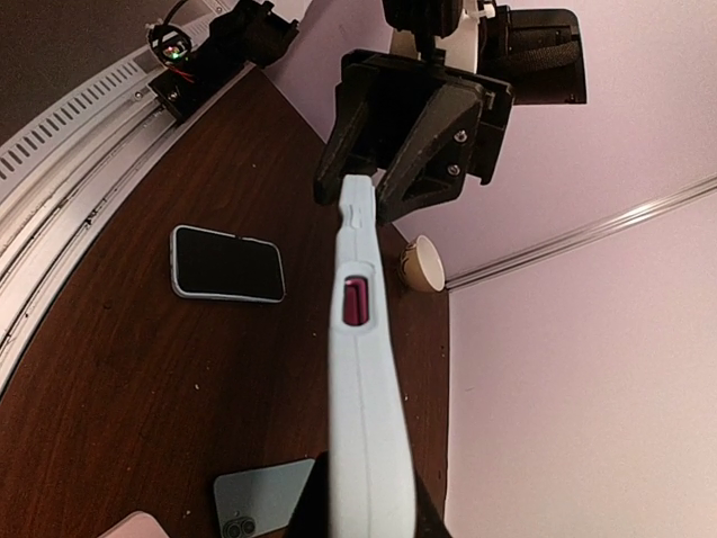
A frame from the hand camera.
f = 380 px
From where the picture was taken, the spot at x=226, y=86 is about 20in away.
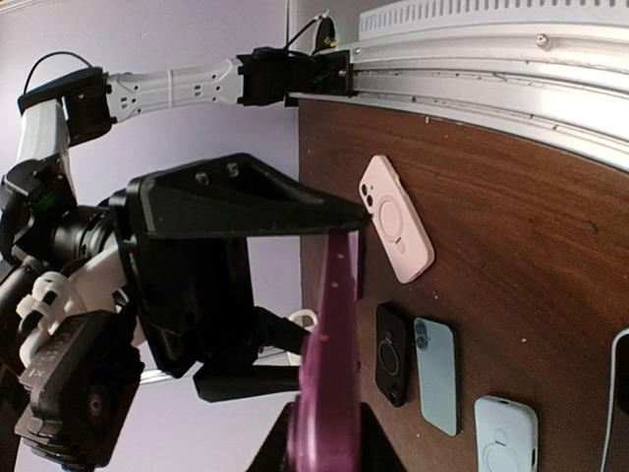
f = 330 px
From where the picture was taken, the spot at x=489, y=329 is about 11in away.
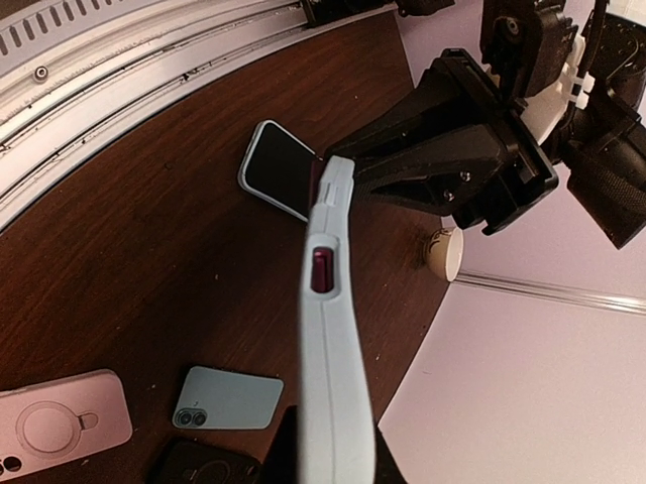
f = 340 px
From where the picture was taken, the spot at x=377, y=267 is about 22in away.
